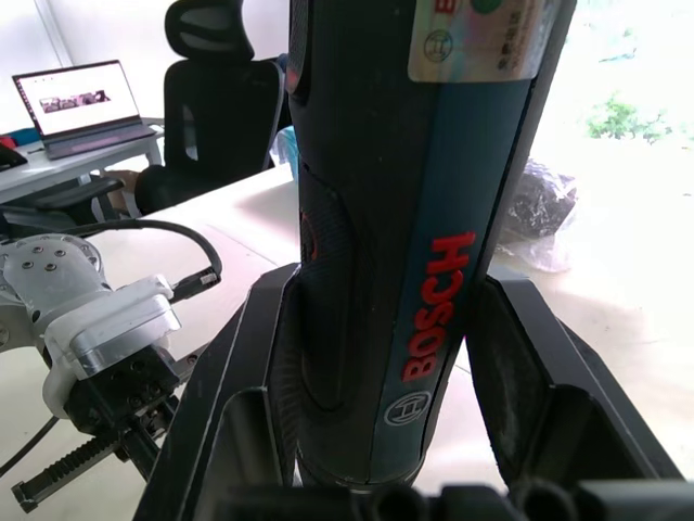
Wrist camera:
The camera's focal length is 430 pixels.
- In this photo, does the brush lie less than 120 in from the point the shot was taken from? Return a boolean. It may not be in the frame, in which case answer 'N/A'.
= N/A
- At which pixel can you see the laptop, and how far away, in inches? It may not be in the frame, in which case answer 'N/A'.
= column 76, row 103, 58.2 in
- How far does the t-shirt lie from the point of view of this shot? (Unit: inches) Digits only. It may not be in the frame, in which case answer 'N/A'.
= N/A
